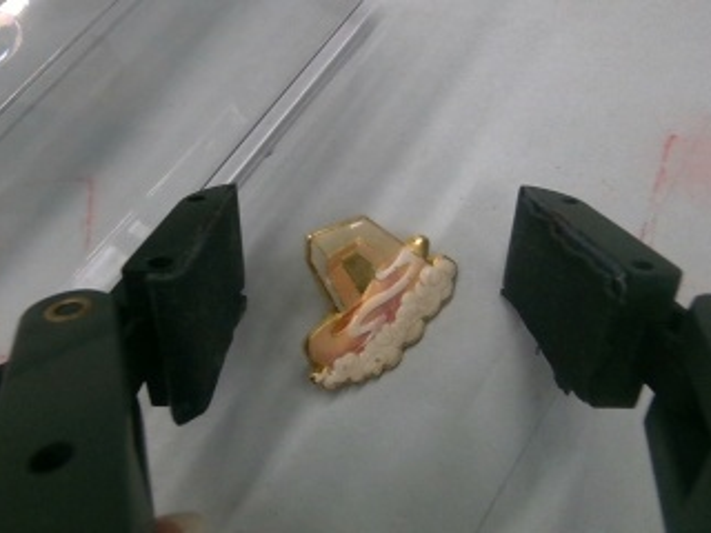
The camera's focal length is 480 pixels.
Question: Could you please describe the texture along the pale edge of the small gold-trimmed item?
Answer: The pale edge has a bumpy, scalloped texture made of small rounded shapes.

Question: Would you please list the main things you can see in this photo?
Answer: I can see two dark gripper jaws, a small gold-trimmed charm, and a clear plastic object on a pale surface with some reddish marks.

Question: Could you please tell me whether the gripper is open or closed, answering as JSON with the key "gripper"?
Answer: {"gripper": "open"}

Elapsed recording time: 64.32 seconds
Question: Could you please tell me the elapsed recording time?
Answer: The elapsed recording time is 64.32 seconds.

Question: Along the camera's optical axis, how much farther is the spot at pixel <276, 114> than the small flat charm at <378, 303>?
Answer: Approximately 0.9 inches.

